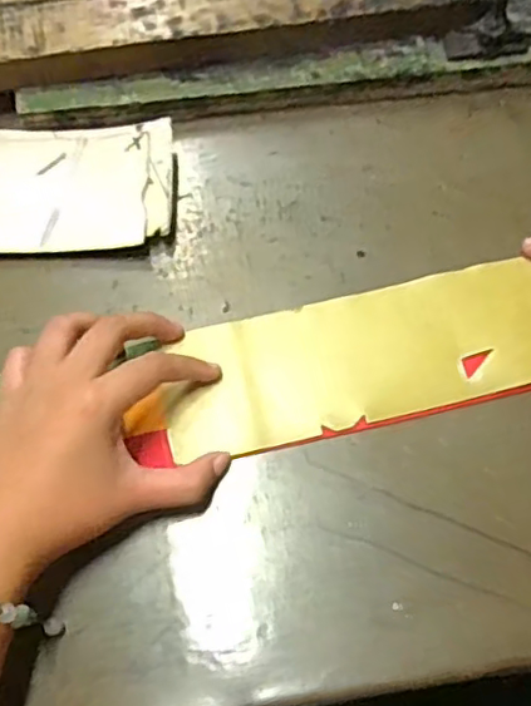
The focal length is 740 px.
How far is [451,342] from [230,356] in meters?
0.12

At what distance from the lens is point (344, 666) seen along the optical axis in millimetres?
348

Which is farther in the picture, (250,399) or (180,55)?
(180,55)

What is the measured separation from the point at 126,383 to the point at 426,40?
28.7cm

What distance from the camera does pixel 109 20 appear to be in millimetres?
454

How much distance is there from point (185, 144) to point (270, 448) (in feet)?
0.65

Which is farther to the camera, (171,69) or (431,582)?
(171,69)

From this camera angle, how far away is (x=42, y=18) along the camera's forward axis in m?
0.45

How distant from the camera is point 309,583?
14.32 inches

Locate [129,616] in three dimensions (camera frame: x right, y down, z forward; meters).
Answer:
(-0.069, 0.133, 0.362)

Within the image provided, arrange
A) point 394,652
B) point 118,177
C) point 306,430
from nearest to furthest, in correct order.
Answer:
point 394,652 < point 306,430 < point 118,177

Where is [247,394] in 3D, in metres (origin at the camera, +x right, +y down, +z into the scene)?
(-0.009, 0.023, 0.402)

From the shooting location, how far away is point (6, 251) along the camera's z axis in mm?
435

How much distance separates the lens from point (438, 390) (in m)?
0.40

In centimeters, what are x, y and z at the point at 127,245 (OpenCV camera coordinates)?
(-7.8, -5.9, 43.4)

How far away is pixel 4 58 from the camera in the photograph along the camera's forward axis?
1.470 ft

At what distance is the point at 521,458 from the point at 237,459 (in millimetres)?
151

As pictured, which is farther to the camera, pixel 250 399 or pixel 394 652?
pixel 250 399

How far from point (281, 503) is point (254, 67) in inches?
10.30

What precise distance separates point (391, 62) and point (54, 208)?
0.718ft

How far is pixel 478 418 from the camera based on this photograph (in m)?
0.39

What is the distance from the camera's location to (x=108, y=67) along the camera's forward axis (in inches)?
17.98

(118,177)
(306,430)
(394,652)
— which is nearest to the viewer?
(394,652)
